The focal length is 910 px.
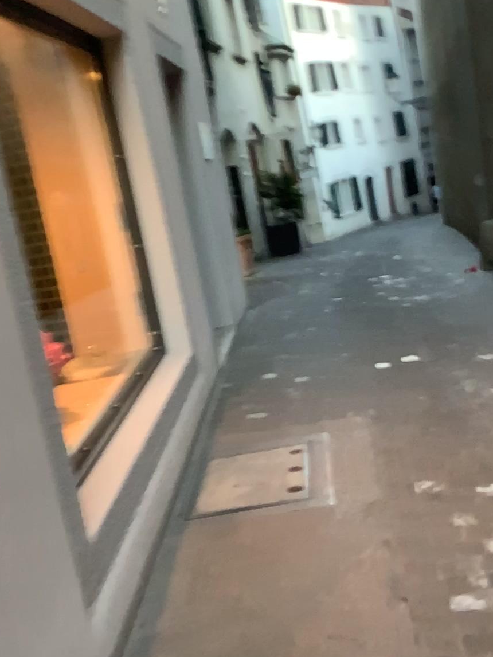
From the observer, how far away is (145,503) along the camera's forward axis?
3.22 meters

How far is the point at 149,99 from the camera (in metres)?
4.84

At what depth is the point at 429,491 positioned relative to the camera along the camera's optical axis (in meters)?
3.46

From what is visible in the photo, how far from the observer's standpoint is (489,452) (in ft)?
12.3

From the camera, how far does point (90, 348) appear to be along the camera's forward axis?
429cm

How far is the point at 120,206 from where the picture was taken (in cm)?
471

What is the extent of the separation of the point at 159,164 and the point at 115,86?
21.1 inches

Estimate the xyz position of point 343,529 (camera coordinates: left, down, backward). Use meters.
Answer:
(-0.34, 0.71, -3.26)

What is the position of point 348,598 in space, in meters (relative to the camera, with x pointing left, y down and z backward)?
(-0.30, 0.81, -2.77)

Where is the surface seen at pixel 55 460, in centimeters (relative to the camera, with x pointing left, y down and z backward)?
(49, 34, -235)

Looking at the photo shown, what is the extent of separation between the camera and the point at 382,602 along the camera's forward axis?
8.91ft

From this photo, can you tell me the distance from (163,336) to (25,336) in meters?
2.59

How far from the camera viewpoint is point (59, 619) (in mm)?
2179

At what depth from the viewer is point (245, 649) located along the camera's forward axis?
2583 mm
